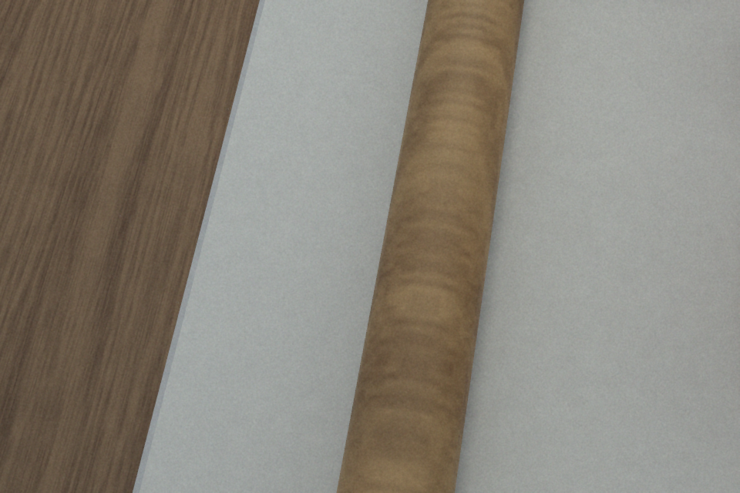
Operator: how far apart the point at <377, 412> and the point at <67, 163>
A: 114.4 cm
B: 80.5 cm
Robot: A
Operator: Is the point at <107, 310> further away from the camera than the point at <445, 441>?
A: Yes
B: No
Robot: A
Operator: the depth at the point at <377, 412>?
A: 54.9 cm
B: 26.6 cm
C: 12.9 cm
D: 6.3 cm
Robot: B
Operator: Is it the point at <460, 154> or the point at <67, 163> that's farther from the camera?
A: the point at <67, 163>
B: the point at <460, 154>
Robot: A
